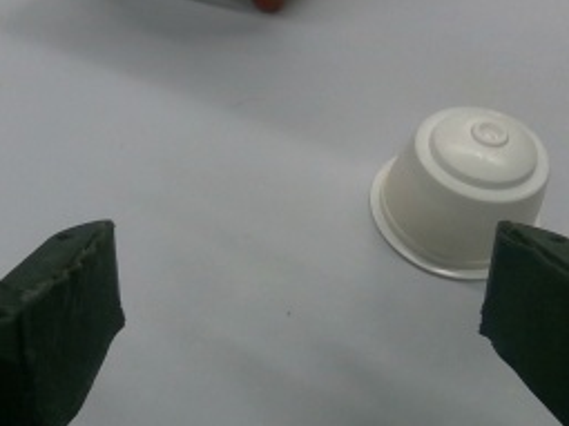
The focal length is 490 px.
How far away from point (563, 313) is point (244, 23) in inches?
7.43

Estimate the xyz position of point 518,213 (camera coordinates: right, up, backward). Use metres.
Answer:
(0.063, 0.000, -0.134)

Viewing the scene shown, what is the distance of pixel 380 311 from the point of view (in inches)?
5.62

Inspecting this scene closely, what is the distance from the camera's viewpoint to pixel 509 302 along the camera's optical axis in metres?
0.087

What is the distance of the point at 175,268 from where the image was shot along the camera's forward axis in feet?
0.485

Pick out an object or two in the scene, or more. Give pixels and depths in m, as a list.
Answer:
- cup (463, 192): 0.131 m

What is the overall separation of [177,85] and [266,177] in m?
0.060

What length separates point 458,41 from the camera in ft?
0.717

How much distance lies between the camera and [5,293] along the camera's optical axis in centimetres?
6.5

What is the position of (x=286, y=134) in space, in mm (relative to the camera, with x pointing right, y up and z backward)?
(1, 29, -182)

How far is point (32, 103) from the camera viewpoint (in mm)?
187

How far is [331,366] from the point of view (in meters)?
0.133

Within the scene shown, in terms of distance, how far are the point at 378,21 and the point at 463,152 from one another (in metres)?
0.118

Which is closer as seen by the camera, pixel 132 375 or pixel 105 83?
pixel 132 375

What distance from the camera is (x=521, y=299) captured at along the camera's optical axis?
8.5 centimetres

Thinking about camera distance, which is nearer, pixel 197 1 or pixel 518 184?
pixel 518 184

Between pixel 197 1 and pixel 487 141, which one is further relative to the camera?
pixel 197 1

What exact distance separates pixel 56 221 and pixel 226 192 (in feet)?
0.186
